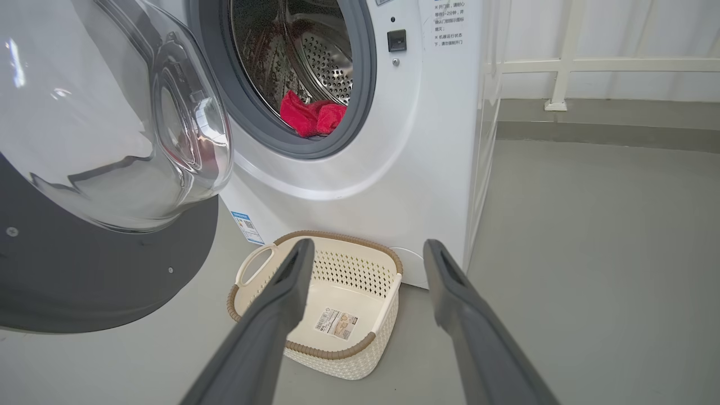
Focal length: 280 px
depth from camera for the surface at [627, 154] ~763 mm
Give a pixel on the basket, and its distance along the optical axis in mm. [360, 266], 550 mm
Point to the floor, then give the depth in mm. [590, 253], 542 mm
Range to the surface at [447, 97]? ~305 mm
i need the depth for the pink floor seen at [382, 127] Not in this picture
